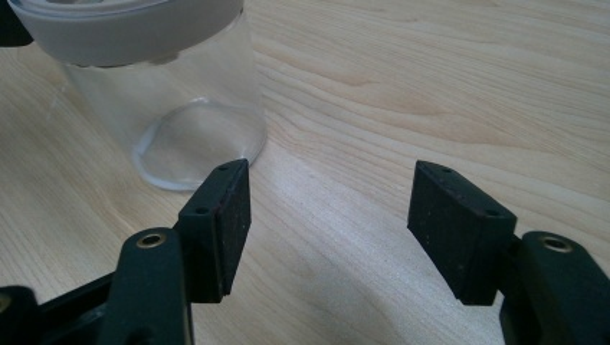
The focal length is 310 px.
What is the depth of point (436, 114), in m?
0.191
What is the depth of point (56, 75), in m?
0.239
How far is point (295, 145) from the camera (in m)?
0.180
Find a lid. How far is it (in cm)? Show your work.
Position in the image: (92, 32)
Opposite edges: (30, 33), (217, 33)
Size in pixels = 217 − 30 = 187 px
Physical size ≈ 5.9 cm
Distance = focal length × physical size / size in pixels = 310 × 5.9 / 187 = 9.8 cm
